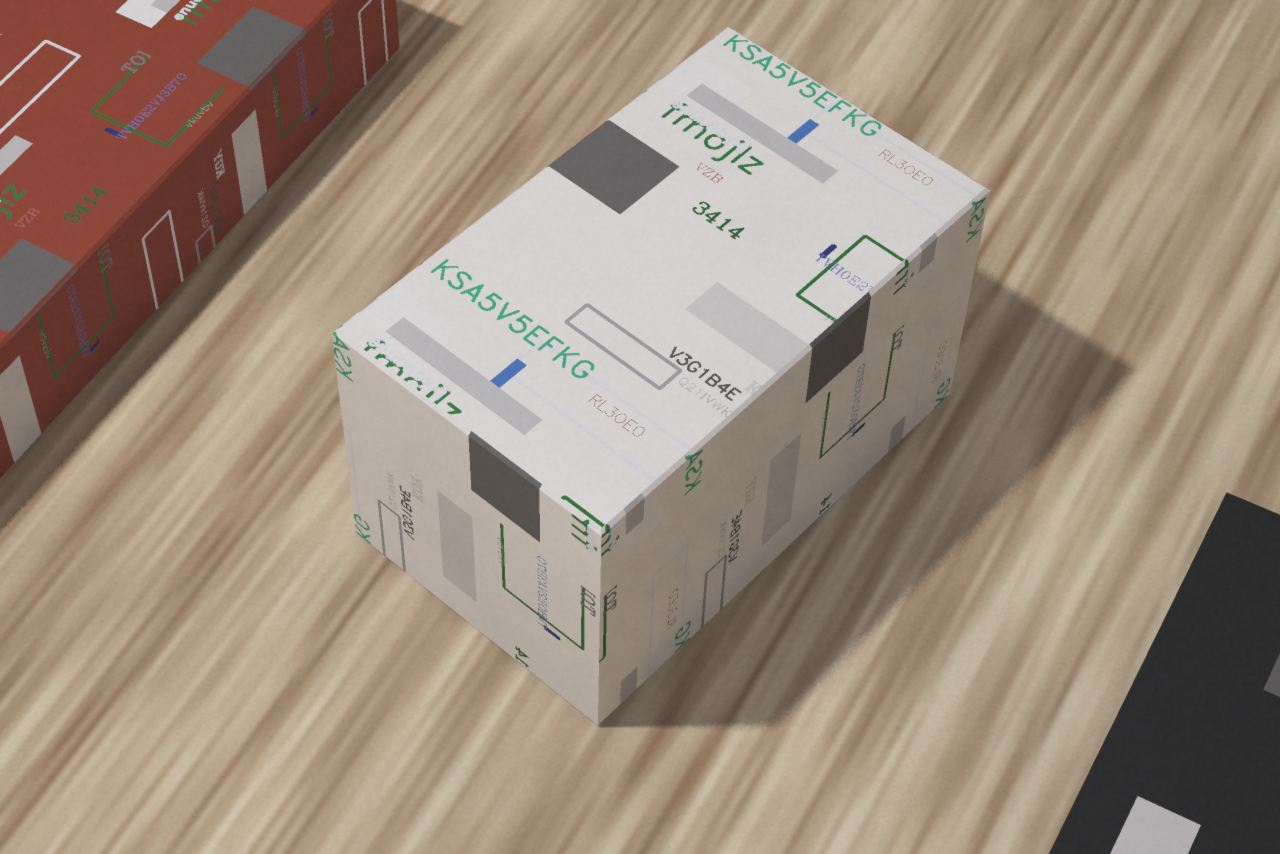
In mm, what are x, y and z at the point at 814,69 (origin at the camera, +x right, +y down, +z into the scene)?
(44, -89, 609)

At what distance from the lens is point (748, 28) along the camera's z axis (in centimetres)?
61.7

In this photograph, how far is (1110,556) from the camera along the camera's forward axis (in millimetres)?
520

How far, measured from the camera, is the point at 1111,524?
0.525m

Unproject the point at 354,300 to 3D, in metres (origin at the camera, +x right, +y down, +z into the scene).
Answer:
(-0.065, -0.029, 0.559)

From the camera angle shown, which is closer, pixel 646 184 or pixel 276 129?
pixel 646 184

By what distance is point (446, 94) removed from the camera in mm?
600

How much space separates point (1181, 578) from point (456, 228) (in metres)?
0.185

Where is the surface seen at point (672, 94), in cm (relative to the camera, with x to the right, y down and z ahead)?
(0.7, -6.9, 50.6)

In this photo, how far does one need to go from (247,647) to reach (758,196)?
5.49 inches

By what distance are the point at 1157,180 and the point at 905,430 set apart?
10.4 cm

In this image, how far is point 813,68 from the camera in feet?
1.998

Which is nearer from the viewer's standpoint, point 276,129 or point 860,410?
point 860,410

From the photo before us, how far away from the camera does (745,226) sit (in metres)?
0.484

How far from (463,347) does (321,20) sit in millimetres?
136

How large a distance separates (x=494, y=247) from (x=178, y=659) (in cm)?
10.8

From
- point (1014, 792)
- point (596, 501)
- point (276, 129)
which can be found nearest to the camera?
point (596, 501)

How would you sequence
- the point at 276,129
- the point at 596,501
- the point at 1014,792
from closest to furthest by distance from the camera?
the point at 596,501, the point at 1014,792, the point at 276,129

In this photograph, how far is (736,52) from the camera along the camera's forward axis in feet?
1.688

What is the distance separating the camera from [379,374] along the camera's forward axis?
1.518 ft

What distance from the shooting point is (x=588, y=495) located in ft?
1.453

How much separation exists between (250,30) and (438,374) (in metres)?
0.141

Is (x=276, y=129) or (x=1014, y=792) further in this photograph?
(x=276, y=129)
